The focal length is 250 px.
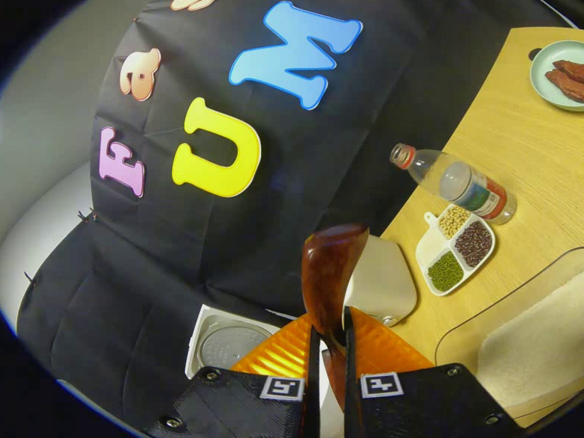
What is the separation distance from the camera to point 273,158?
71.2 cm

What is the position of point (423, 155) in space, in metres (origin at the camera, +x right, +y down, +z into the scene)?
(0.164, -0.091, 0.260)

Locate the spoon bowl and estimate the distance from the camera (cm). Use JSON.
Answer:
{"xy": [327, 271], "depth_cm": 9.5}

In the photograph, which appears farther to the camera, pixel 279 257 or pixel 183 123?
pixel 279 257

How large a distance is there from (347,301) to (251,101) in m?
0.636

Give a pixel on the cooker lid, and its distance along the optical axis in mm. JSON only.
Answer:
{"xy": [226, 343], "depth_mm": 456}

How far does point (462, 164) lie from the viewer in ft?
0.823

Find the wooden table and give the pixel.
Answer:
[558, 160]

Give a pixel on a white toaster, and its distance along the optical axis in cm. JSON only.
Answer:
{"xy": [380, 279], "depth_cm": 40.2}

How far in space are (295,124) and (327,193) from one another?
264 mm

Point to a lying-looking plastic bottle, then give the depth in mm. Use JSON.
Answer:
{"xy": [459, 182], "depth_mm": 252}

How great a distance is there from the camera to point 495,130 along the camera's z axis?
319 millimetres

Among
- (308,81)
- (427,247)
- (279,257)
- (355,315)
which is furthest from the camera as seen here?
(279,257)

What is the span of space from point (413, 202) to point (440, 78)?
0.413m

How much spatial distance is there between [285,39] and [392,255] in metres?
0.702

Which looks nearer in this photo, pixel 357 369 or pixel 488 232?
pixel 357 369

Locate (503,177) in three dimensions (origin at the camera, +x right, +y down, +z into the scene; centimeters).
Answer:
(36.3, -7.9, 29.1)

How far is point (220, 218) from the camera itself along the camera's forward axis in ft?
2.792

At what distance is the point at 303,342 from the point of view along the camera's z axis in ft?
0.333

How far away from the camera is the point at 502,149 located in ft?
0.979

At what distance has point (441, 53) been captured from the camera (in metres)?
0.398

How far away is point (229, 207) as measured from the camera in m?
0.822
